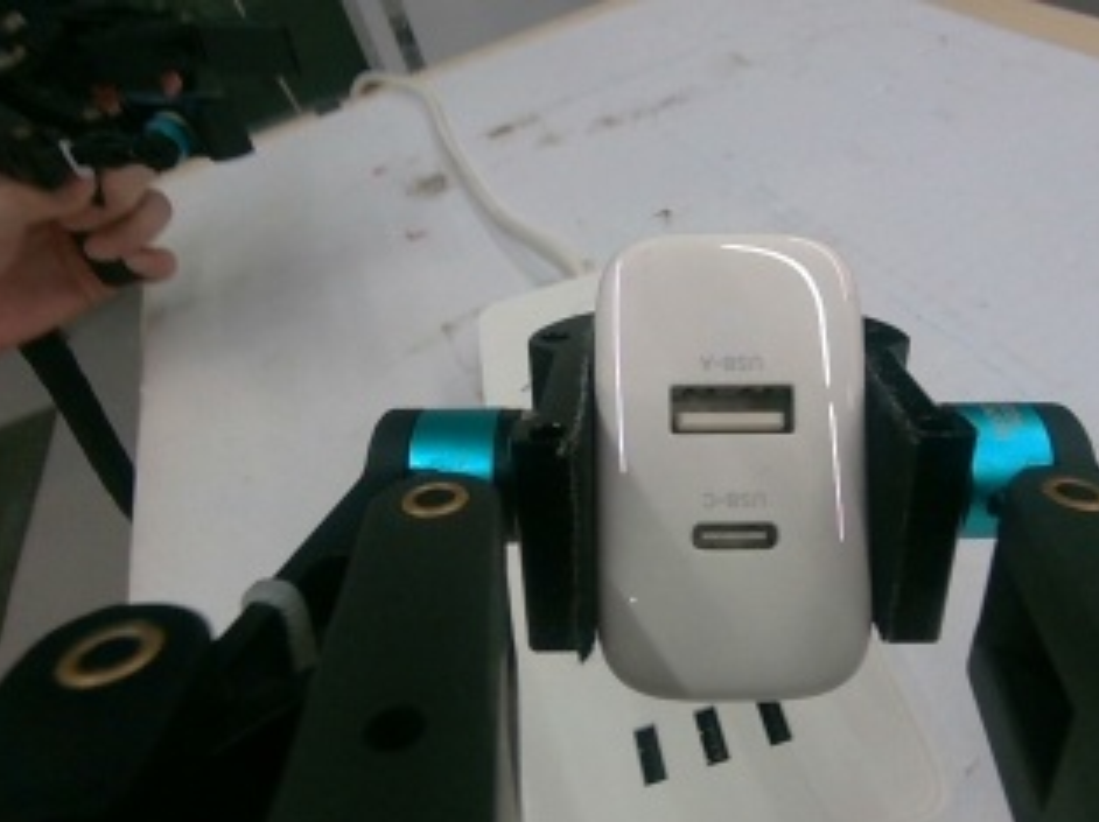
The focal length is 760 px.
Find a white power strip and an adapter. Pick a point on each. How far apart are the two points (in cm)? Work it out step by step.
White power strip: at (838, 781), depth ≈ 15.5 cm
Adapter: at (736, 606), depth ≈ 9.5 cm
Gap across the image ≈ 5.8 cm
Depth gap = 15.5 − 9.5 = 6.0 cm
Total distance = √(gap across the image² + depth gap²) = √(5.8² + 6.0²) = 8.3 cm
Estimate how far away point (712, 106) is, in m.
0.446
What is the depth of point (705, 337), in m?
0.099
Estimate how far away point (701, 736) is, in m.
0.166
